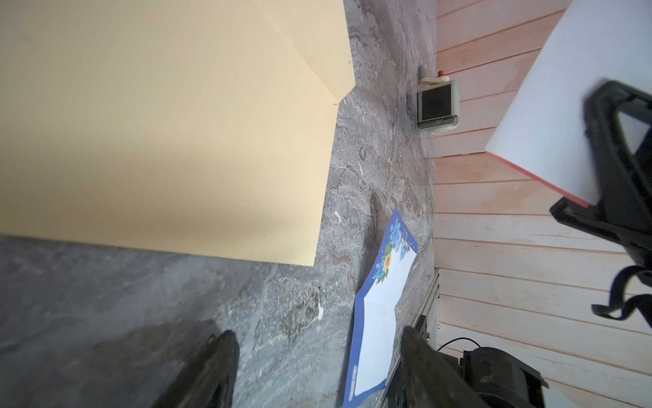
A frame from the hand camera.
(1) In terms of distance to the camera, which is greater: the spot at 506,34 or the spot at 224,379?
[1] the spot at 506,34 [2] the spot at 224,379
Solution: 1
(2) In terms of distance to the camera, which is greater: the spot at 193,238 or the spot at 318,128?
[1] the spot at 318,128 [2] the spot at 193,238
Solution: 1
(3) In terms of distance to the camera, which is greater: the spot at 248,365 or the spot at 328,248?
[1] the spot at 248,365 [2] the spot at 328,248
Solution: 2
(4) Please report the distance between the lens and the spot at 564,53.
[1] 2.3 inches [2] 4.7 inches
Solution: 2
